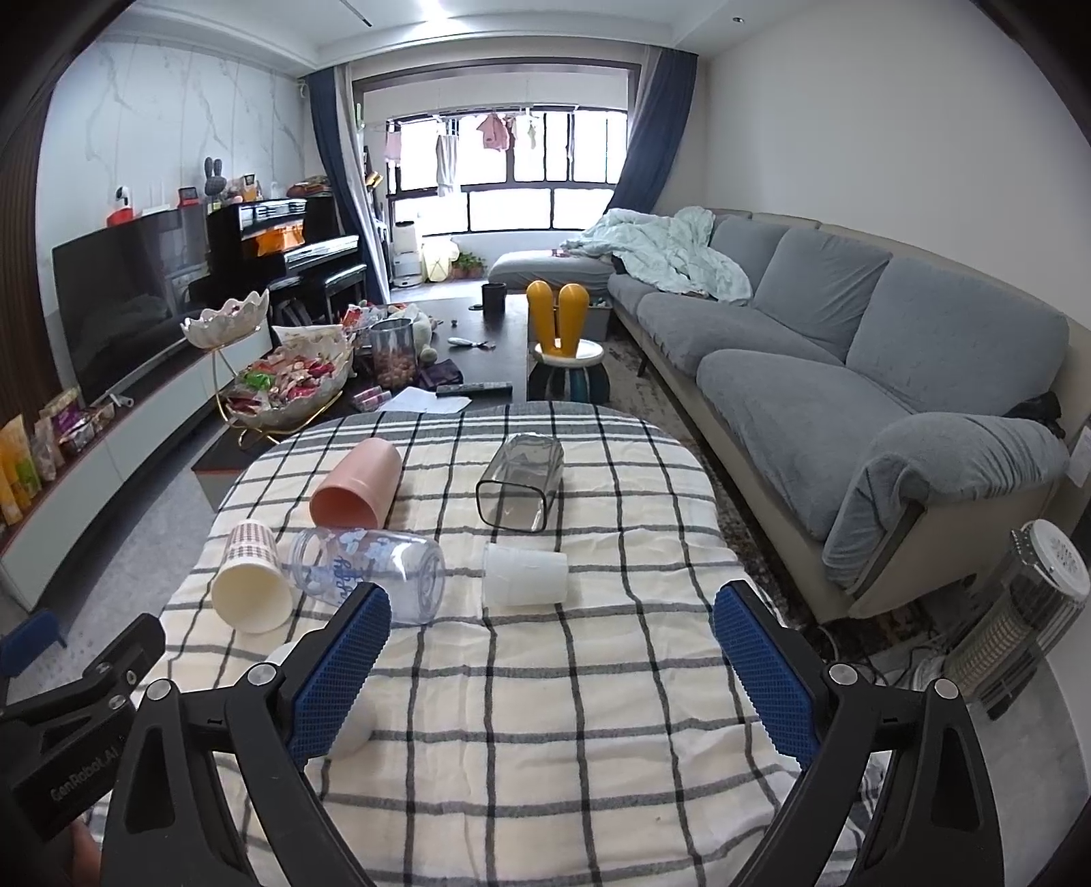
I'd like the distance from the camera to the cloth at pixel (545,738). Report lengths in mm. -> 233 mm
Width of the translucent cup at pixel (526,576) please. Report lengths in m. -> 0.045 m
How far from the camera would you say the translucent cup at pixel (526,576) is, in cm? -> 30.4 cm
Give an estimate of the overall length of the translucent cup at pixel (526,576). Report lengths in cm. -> 6.3 cm
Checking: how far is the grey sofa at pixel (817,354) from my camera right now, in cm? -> 121.6 cm
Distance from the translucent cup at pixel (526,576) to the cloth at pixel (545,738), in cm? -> 12.0 cm
